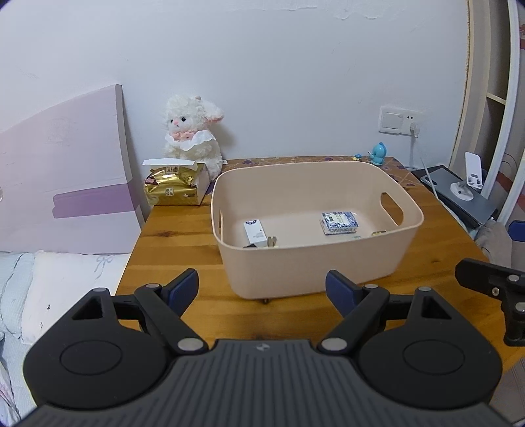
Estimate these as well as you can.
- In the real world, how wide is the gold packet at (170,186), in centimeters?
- Looks like 9.0 cm.
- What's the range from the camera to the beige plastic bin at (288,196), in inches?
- 17.7 in, roughly.
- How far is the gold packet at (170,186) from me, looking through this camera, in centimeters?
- Approximately 51.3 cm.
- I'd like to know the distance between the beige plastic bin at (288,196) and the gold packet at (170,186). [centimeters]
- Approximately 26.2 cm.
